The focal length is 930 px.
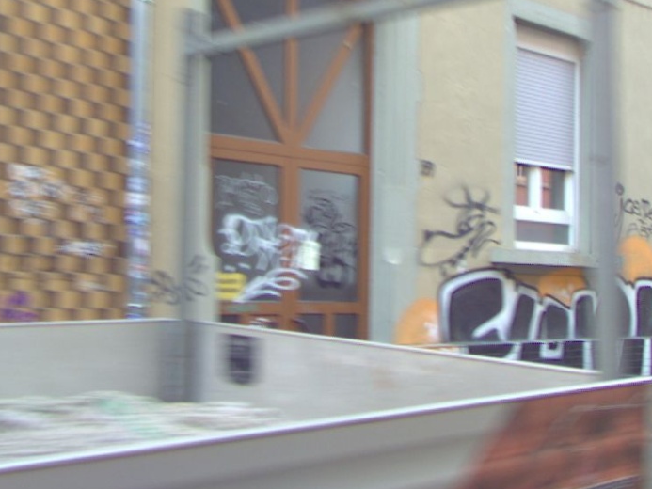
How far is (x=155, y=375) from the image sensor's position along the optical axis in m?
3.85

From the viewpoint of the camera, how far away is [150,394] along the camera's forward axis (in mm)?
3843

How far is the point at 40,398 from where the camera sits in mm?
3478

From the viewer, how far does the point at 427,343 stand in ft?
10.1

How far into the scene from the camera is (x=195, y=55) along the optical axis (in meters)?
3.77

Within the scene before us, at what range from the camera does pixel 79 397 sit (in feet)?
11.8

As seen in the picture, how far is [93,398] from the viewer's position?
3663 millimetres

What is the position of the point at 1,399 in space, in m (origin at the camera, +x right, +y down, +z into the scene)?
(-1.22, 0.56, 3.35)

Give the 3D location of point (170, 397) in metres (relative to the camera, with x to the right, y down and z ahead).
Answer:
(-0.67, 0.62, 3.87)

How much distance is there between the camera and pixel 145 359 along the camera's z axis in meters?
3.83

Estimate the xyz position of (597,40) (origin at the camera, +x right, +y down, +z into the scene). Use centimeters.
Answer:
(70, -52, 260)

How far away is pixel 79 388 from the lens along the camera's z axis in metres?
3.59
